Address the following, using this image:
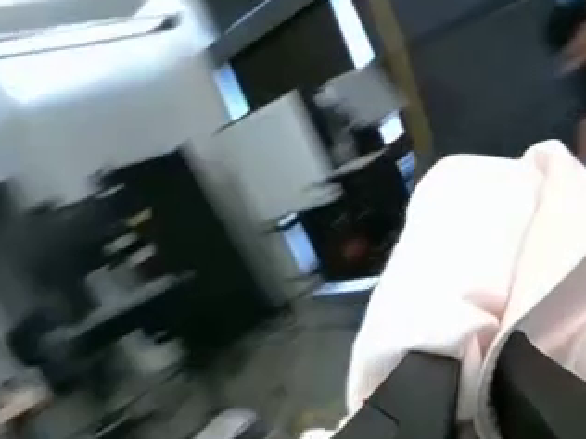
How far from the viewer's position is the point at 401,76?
3591mm

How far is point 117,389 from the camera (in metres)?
3.507

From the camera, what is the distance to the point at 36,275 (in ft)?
11.720

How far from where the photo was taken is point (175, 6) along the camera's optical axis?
4517 mm

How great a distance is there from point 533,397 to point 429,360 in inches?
0.73

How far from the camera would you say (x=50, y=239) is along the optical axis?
11.945 feet

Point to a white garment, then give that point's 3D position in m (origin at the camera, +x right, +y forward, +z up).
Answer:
[535, 278], at (0.040, 0.094, -0.010)

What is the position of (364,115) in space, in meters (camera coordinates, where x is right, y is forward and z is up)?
(0.457, 3.786, 0.645)

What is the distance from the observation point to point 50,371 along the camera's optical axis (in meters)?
3.355

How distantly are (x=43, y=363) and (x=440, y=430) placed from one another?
359.3cm

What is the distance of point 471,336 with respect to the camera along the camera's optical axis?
8.9cm

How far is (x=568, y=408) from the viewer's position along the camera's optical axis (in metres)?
0.066

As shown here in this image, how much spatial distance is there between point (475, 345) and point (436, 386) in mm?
16

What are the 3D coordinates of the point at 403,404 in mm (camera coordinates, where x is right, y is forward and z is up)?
(13, 71, -23)
